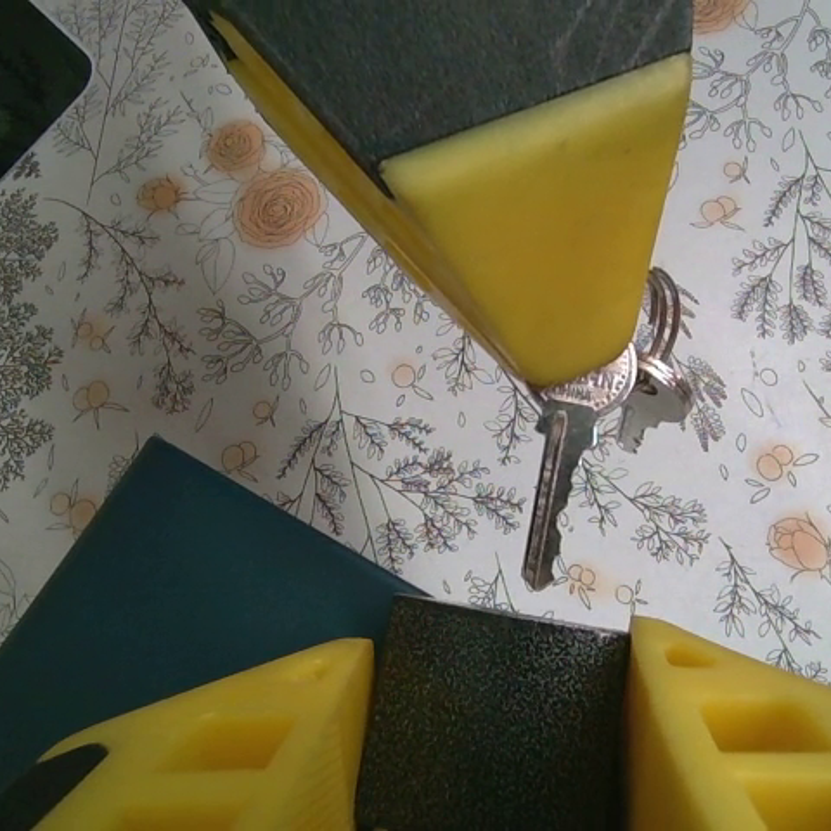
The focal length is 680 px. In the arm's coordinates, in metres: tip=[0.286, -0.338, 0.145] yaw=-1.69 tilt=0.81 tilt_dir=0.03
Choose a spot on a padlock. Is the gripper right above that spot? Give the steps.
Padlock: pixel (494, 702)
Spot straight below the gripper: (489, 663)
Gap right in the image ≈ 0.002 m
Gap up in the image ≈ -0.005 m
Image right, in the arm's axes = (cos(yaw), sin(yaw)) = (cos(-1.69), sin(-1.69)) = (-0.119, -0.993)
Image up, in the arm's axes = (-sin(yaw), cos(yaw)) = (0.993, -0.119)
Move = gap right * image right + gap up * image up = 0.002 * (-0.119, -0.993) + (-0.005) * (0.993, -0.119) = (-0.005, -0.001) m
Target = tip + move = (0.286, -0.338) + (-0.005, -0.001) = (0.281, -0.339) m
Distance to move = sqrt((-0.005)^2 + (-0.001)^2) = 0.005 m
Lined up (within 0.02 m)? 0.005 < 0.02, so yes
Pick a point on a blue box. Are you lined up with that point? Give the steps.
Blue box: pixel (160, 598)
Spot straight below the gripper: (489, 663)
Gap right in the image ≈ -0.052 m
Gap up in the image ≈ 0.010 m
Image right, in the arm's axes = (cos(yaw), sin(yaw)) = (cos(-1.69), sin(-1.69)) = (-0.119, -0.993)
Image up, in the arm's axes = (-sin(yaw), cos(yaw)) = (0.993, -0.119)
Move = gap right * image right + gap up * image up = -0.052 * (-0.119, -0.993) + 0.010 * (0.993, -0.119) = (0.016, 0.050) m
Target = tip + move = (0.286, -0.338) + (0.016, 0.050) = (0.302, -0.288) m
Distance to move = sqrt(0.016^2 + 0.050^2) = 0.052 m
Lined up (within 0.02 m)? 0.052 >= 0.02, so no
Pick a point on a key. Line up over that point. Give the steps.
Key: pixel (547, 502)
Spot straight below the gripper: (489, 663)
Gap right in the image ≈ 0.010 m
Gap up in the image ≈ 0.021 m
Image right, in the arm's axes = (cos(yaw), sin(yaw)) = (cos(-1.69), sin(-1.69)) = (-0.119, -0.993)
Image up, in the arm's axes = (-sin(yaw), cos(yaw)) = (0.993, -0.119)
Move = gap right * image right + gap up * image up = 0.010 * (-0.119, -0.993) + 0.021 * (0.993, -0.119) = (0.020, -0.012) m
Target = tip + move = (0.286, -0.338) + (0.020, -0.012) = (0.306, -0.350) m
Distance to move = sqrt(0.020^2 + (-0.012)^2) = 0.023 m
Lined up before moving (within 0.02 m)? 0.023 >= 0.02, so no
